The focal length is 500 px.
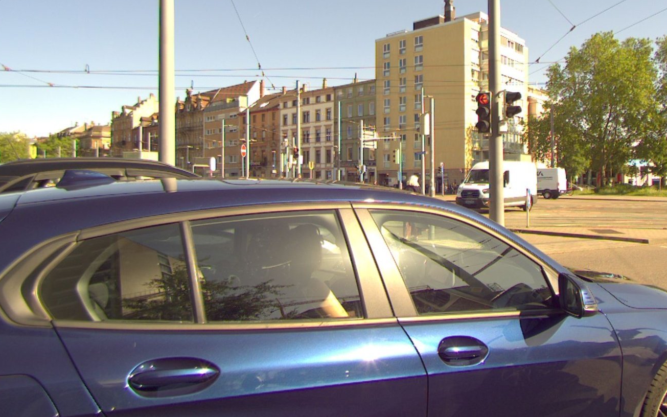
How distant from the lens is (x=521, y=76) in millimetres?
75949

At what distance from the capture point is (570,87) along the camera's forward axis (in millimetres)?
66765

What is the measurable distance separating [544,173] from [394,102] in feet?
110

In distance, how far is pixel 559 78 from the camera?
6773 cm

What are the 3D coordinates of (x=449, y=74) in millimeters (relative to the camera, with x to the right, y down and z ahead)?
(15997, -17633, 67357)

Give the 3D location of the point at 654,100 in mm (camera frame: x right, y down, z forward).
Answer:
(37915, -12153, 56920)

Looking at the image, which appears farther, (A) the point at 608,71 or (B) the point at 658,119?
(B) the point at 658,119

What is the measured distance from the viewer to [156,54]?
8525 millimetres

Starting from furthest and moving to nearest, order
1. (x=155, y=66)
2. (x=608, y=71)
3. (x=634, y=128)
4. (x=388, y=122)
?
(x=388, y=122) > (x=634, y=128) > (x=608, y=71) > (x=155, y=66)

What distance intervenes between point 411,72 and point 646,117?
30.9 meters

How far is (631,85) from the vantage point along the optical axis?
179 feet

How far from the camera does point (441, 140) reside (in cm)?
6881

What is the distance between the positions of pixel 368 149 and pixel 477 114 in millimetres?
69492

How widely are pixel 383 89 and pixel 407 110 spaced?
6.03m

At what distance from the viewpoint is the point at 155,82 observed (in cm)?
851

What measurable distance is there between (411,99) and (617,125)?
30.5 metres

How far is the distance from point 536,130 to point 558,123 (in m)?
2.85

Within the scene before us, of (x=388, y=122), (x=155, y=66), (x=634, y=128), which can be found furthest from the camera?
(x=388, y=122)

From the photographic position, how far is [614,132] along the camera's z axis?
63.5 m

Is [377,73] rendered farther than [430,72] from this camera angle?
Yes

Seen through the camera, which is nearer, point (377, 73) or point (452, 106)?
point (452, 106)

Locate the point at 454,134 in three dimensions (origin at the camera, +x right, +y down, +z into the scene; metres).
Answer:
(16.54, -9.67, 67.32)

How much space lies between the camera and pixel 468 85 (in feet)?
221
